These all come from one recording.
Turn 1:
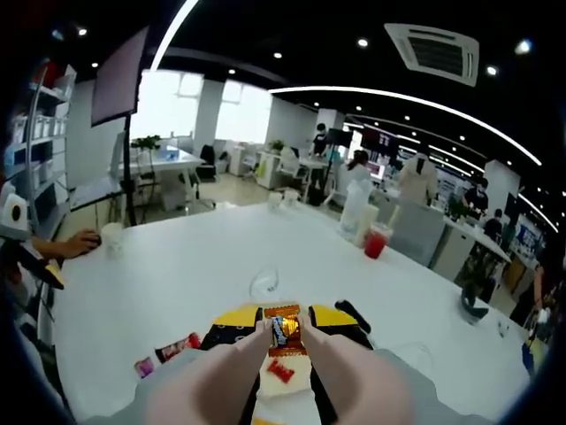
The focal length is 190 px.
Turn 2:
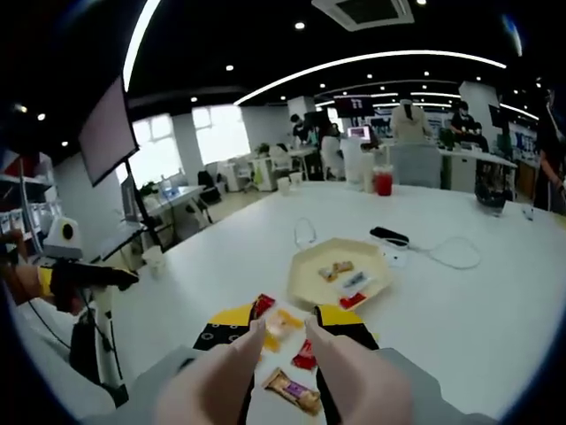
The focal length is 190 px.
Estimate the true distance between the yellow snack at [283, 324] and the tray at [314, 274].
0.14 meters
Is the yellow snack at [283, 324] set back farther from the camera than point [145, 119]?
no
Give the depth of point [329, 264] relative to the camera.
0.41 meters
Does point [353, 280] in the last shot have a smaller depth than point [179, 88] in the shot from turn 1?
yes
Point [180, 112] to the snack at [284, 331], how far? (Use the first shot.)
5.06 meters
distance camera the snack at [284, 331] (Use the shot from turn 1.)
0.11 meters
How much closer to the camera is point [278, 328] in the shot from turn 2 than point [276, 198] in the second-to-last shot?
0.64 meters
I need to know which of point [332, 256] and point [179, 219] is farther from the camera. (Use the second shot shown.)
point [179, 219]
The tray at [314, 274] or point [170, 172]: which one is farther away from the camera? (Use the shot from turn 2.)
point [170, 172]
